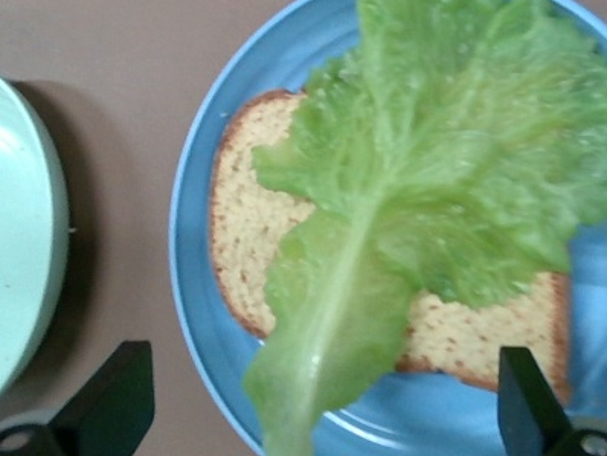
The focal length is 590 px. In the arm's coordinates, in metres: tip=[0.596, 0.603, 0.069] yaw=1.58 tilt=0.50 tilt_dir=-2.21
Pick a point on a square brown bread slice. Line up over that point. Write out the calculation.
Square brown bread slice: pixel (244, 232)
Going straight down, the gripper lands at: (365, 346)
Gap right in the picture: about -0.059 m
Gap up in the picture: about 0.038 m
Picture right, in the arm's axes = (cos(yaw), sin(yaw)) = (cos(1.58), sin(1.58)) = (-0.009, 1.000)
Picture up, in the arm's axes = (-sin(yaw), cos(yaw)) = (-1.000, -0.009)
Move = gap right * picture right + gap up * picture up = -0.059 * (-0.009, 1.000) + 0.038 * (-1.000, -0.009) = (-0.037, -0.059) m
Goal = tip + move = (0.596, 0.603) + (-0.037, -0.059) = (0.559, 0.544) m
Distance to move = sqrt((-0.037)^2 + (-0.059)^2) = 0.070 m
Already lined up (within 0.02 m)? 0.070 >= 0.02, so no
